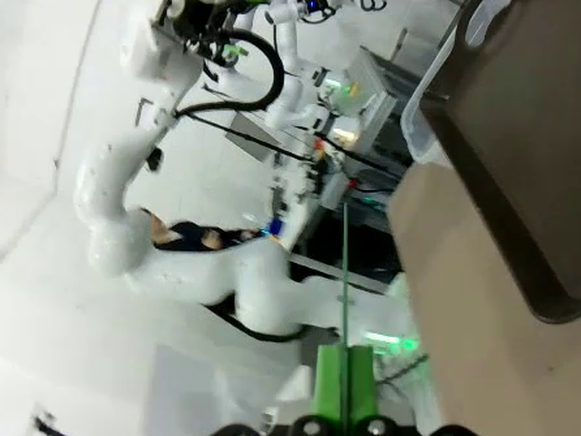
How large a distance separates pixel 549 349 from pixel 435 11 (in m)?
2.848

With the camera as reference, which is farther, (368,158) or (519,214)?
(368,158)

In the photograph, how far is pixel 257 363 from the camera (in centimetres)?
304.1

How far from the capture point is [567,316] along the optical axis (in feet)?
0.860

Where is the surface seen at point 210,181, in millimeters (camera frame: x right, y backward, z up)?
(-584, -3375, 266)

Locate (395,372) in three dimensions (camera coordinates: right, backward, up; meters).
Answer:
(0.227, -0.971, -0.340)

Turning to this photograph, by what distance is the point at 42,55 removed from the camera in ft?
9.409

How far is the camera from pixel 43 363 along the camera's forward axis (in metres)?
2.370

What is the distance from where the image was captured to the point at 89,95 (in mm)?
3050

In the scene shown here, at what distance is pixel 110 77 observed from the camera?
2.979 metres

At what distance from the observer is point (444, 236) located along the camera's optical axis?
2.514ft

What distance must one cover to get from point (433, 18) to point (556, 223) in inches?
114.50

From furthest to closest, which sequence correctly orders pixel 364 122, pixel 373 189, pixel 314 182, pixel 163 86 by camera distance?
pixel 373 189
pixel 314 182
pixel 364 122
pixel 163 86

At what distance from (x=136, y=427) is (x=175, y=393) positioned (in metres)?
1.369

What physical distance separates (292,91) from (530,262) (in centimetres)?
163.9

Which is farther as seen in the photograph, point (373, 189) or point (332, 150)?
point (373, 189)

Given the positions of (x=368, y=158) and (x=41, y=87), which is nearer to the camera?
(x=368, y=158)

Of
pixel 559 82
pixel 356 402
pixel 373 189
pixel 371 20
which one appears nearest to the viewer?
pixel 356 402

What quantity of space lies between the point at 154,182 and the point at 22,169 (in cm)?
116.0

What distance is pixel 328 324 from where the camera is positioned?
3.279ft

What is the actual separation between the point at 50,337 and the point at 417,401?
240.2cm

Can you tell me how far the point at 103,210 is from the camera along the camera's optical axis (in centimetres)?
89.7

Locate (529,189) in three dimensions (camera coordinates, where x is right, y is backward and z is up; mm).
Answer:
(204, -366, 27)
